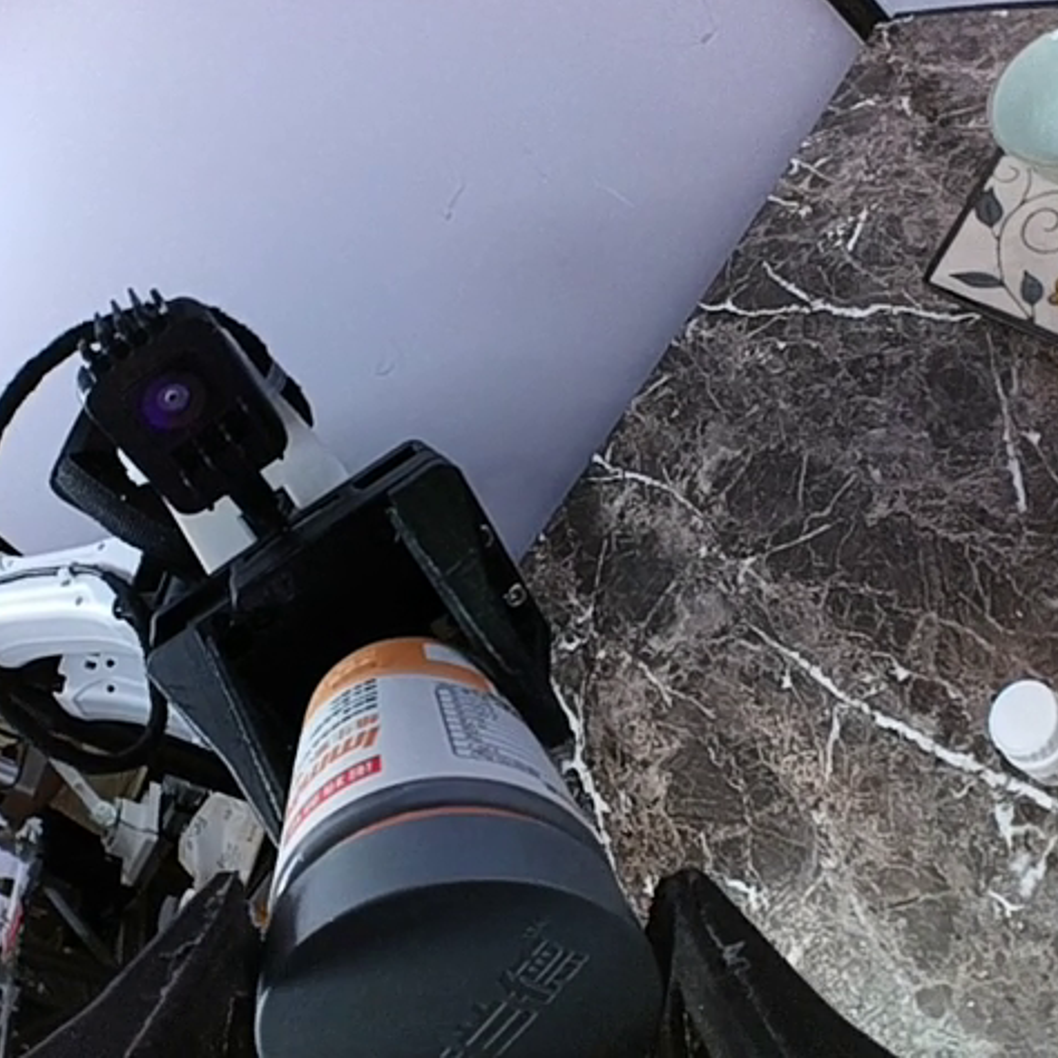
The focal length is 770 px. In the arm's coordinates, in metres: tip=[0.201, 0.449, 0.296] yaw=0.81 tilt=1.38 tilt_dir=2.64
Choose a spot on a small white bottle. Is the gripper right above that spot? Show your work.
Small white bottle: pixel (1039, 733)
Where the gripper would land: (457, 912)
Error right in the picture ≈ 0.047 m
Error up in the picture ≈ 0.070 m
Picture right, in the arm's axes = (cos(yaw), sin(yaw)) = (cos(0.81), sin(0.81)) = (0.689, 0.724)
Picture up, in the arm's axes = (-sin(yaw), cos(yaw)) = (-0.724, 0.689)
Move = error right × picture right + error up × picture up = 0.047 × (0.689, 0.724) + 0.070 × (-0.724, 0.689) = (-0.018, 0.082) m
Goal = tip + move = (0.201, 0.449) + (-0.018, 0.082) = (0.183, 0.531) m
Distance to move = √((-0.018)² + 0.082²) = 0.084 m
Lined up (within 0.02 m)? 0.084 ≥ 0.02, so no
